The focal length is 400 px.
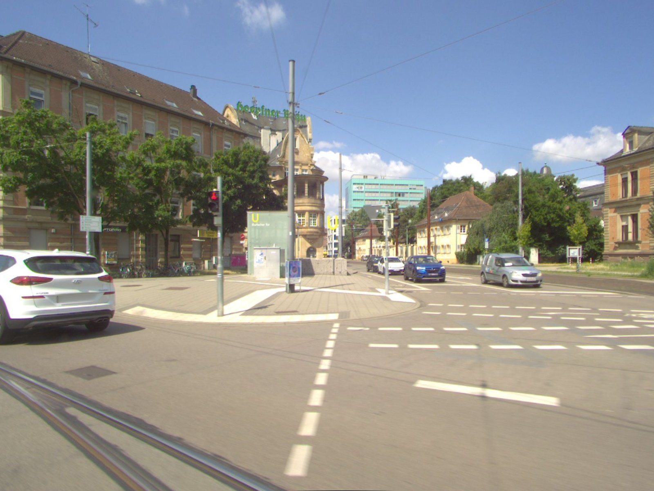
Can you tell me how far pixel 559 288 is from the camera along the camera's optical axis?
17827mm

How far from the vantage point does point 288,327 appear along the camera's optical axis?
360 inches

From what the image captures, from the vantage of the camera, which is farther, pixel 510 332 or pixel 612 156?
pixel 612 156

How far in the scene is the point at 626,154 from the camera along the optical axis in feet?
130

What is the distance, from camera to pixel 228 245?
47199mm

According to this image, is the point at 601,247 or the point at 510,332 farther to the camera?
the point at 601,247

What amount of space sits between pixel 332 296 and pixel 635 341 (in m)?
9.72

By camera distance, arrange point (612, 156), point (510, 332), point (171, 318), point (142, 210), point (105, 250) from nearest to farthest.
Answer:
point (510, 332)
point (171, 318)
point (142, 210)
point (105, 250)
point (612, 156)

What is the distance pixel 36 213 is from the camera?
32093 mm

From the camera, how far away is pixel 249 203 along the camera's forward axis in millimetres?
38532

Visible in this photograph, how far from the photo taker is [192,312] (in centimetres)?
1129

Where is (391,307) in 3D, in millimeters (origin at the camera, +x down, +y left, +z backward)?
(1853, -2012, -12349)

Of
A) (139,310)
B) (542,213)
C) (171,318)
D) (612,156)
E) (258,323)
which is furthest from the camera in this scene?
(542,213)

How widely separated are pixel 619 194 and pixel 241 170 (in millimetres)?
38089

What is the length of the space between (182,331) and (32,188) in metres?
24.5

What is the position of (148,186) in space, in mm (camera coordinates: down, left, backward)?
(-4672, 14722, -33879)

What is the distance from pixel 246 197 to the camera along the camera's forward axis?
3573cm

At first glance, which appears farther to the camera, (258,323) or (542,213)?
(542,213)

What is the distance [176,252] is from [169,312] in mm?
32767

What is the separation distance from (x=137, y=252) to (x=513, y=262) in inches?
1297

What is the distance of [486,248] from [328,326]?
5278 centimetres

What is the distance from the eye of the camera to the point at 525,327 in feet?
28.0

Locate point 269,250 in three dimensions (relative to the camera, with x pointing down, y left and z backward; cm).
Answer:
(30, 355, -2494)
